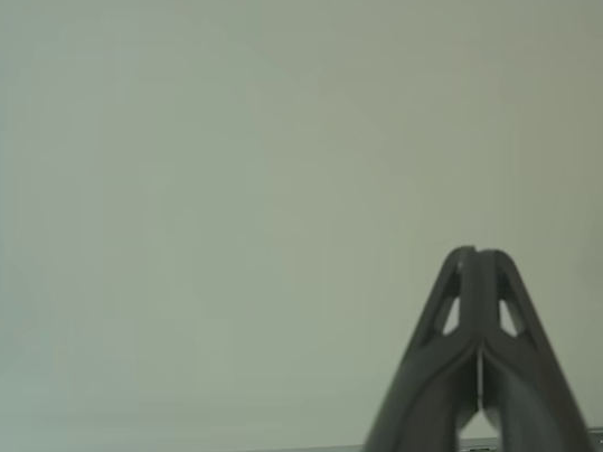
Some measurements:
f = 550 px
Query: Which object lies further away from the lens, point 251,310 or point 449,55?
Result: point 251,310
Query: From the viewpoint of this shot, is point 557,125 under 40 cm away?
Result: No.
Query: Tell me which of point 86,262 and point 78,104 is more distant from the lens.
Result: point 86,262
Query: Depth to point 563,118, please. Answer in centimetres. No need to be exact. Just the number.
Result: 58
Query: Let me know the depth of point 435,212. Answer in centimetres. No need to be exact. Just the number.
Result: 67
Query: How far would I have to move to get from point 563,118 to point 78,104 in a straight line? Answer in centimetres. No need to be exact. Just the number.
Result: 53
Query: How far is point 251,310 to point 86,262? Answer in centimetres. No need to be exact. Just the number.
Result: 21
